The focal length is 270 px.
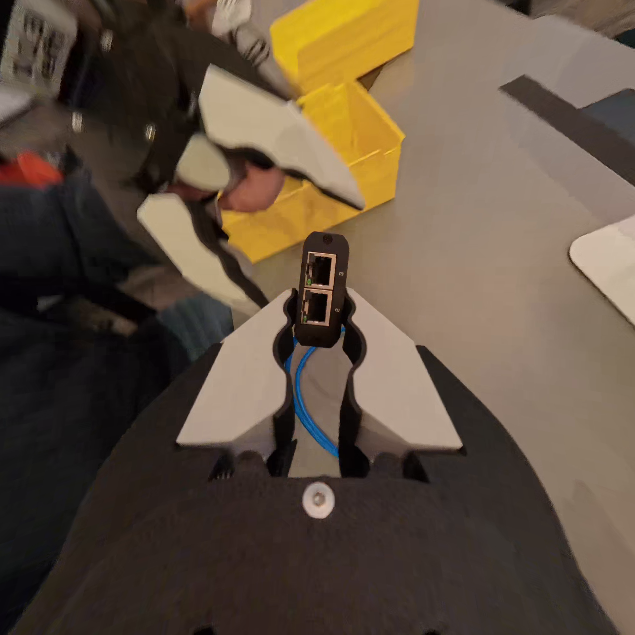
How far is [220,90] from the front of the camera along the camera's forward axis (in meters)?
0.12

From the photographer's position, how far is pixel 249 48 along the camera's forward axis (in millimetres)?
843

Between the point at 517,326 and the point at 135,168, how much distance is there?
1.255 feet

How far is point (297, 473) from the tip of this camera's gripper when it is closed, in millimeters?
256

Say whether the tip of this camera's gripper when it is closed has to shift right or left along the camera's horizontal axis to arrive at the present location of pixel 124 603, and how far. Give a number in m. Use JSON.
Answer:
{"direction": "left", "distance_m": 0.028}

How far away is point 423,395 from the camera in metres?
0.08

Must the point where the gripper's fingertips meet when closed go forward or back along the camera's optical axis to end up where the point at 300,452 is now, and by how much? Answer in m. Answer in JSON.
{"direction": "forward", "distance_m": 0.170}

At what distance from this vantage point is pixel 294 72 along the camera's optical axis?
0.60 m

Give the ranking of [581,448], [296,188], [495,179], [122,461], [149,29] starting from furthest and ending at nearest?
[296,188], [495,179], [581,448], [149,29], [122,461]

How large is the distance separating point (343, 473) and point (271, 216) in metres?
0.34

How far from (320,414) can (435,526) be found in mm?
299

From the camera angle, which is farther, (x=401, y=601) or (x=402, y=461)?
(x=402, y=461)

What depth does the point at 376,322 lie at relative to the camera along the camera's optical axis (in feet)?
0.35

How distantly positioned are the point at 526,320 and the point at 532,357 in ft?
0.14

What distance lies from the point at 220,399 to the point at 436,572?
2.28 inches

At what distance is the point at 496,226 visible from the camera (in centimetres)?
37.1

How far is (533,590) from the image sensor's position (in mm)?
40

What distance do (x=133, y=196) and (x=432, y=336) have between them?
0.32 metres

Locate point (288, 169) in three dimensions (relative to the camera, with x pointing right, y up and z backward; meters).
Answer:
(-0.014, 0.069, -0.124)

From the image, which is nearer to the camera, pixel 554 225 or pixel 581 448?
pixel 581 448

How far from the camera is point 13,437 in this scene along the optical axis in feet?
0.75

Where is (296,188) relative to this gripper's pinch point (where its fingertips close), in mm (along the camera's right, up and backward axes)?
(-39, 225, -340)

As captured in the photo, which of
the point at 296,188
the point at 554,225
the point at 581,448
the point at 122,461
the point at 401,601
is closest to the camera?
the point at 401,601

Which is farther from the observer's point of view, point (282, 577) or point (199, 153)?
point (199, 153)

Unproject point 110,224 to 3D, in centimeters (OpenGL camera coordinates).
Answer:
(-24.8, 11.1, -32.0)

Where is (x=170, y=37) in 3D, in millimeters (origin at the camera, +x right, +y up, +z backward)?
(-67, 128, -121)

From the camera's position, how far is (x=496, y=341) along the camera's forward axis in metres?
0.31
